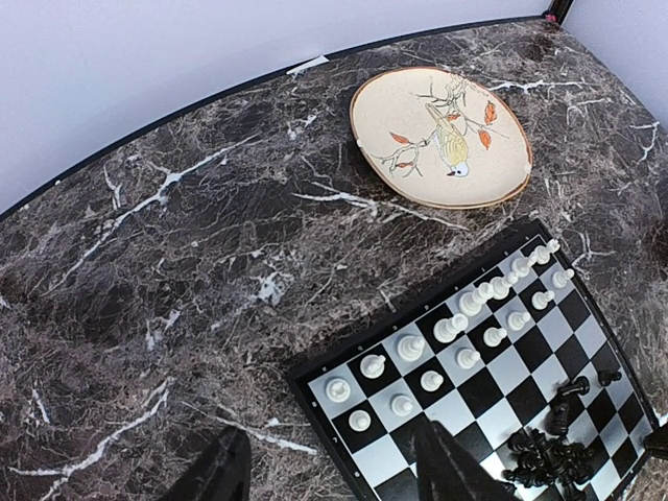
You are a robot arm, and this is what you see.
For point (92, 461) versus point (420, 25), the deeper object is point (420, 25).
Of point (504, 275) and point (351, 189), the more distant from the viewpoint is point (351, 189).
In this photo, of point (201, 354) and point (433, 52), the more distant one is point (433, 52).
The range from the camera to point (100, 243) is 32.0 cm.
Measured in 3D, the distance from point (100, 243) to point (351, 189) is 26.3 cm.
